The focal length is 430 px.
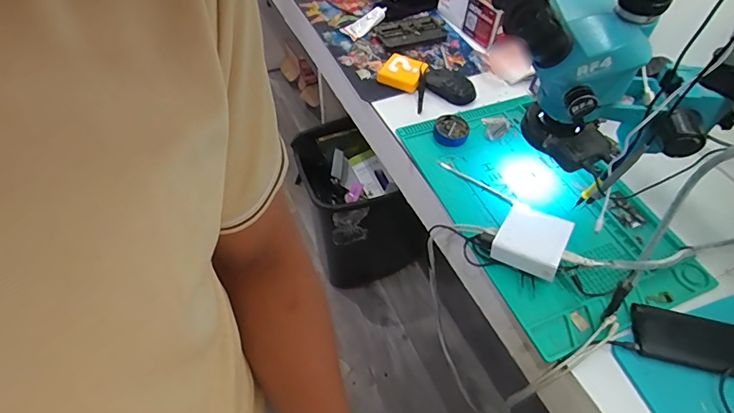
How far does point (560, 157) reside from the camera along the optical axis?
561 millimetres

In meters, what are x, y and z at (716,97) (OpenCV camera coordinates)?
(0.390, -0.122, 0.475)

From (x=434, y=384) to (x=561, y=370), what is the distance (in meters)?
0.772

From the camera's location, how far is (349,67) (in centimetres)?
83.6

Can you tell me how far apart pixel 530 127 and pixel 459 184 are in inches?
5.71

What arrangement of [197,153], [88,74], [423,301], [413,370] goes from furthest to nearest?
[423,301] > [413,370] > [197,153] > [88,74]

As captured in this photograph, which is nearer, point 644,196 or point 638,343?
point 638,343

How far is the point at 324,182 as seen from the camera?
1204mm

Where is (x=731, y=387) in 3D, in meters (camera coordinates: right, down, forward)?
(0.420, 0.209, 0.490)

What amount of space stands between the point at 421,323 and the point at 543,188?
0.764m

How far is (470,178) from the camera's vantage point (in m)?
0.685

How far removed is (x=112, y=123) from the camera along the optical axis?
15.0cm

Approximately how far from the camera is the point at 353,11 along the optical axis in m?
0.957

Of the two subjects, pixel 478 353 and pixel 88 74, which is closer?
pixel 88 74

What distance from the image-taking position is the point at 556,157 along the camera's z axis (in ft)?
1.849

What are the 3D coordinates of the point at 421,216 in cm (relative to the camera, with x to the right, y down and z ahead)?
(9.9, 1.9, 76.7)

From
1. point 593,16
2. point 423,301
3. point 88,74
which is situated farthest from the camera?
point 423,301

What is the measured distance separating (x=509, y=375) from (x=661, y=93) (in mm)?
932

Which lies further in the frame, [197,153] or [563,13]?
[563,13]

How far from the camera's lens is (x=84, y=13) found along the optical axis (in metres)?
0.144

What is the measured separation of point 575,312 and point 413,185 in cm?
32.5

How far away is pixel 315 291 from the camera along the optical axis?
382 mm

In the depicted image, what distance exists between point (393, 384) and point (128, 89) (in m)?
1.231
